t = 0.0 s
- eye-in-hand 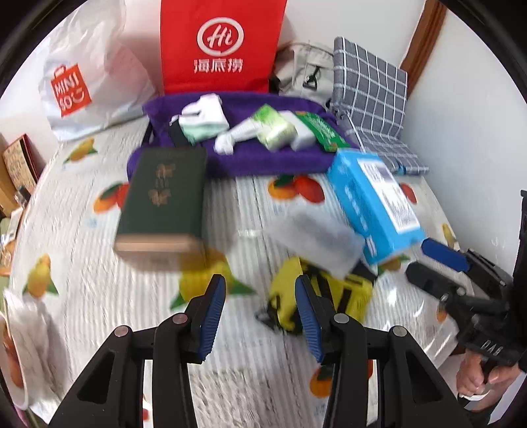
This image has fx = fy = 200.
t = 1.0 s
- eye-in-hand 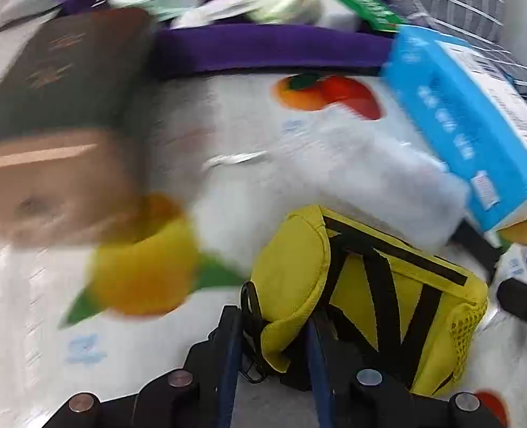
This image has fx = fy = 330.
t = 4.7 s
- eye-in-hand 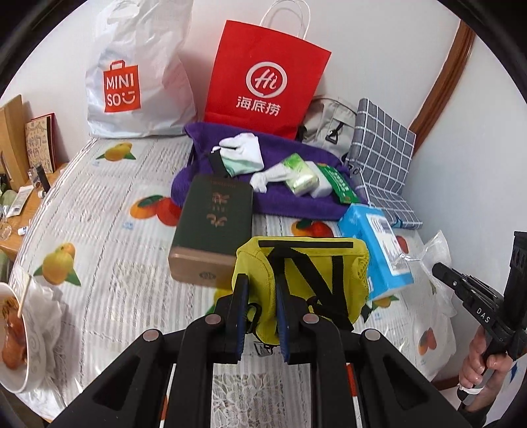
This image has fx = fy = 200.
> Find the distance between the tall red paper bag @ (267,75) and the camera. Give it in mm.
328
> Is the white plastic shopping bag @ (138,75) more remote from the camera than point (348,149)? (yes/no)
No.
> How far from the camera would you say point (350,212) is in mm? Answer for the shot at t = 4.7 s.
319
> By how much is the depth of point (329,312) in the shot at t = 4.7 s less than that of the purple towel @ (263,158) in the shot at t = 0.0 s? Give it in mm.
127
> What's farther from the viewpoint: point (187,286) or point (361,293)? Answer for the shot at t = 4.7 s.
point (187,286)
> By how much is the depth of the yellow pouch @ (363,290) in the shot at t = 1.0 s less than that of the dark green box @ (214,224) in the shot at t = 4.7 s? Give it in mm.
73
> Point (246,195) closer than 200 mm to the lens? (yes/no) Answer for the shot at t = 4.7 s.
No.
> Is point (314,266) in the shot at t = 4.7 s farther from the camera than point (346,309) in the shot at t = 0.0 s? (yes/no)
No.
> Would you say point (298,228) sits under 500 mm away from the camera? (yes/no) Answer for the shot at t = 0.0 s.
Yes.
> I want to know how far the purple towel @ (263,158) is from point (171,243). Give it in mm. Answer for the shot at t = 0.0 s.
161
